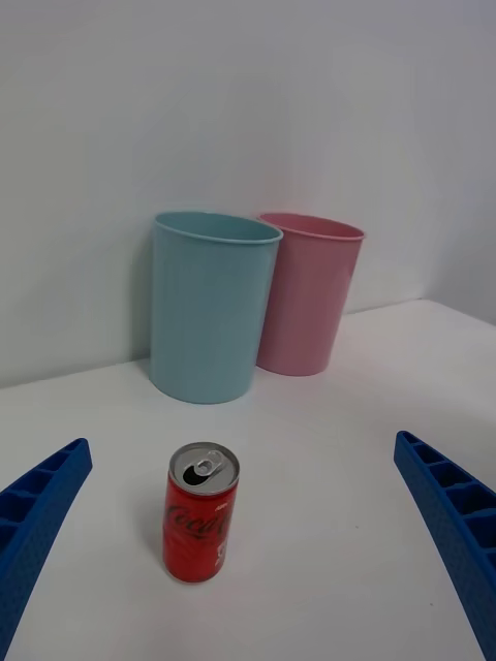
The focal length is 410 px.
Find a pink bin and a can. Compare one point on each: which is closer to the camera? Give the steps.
Pink bin: pixel (314, 270), depth ≈ 55.7 cm
Can: pixel (200, 497), depth ≈ 27.8 cm
Depths: 27.8 < 55.7
Closer: can
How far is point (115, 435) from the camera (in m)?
0.465
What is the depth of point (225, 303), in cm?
47.4
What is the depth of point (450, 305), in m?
1.135
